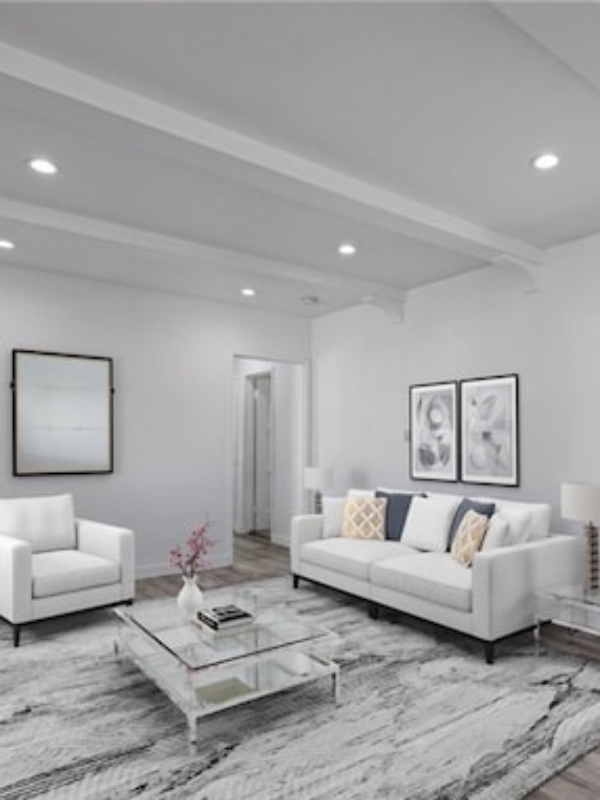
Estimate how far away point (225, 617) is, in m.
3.246
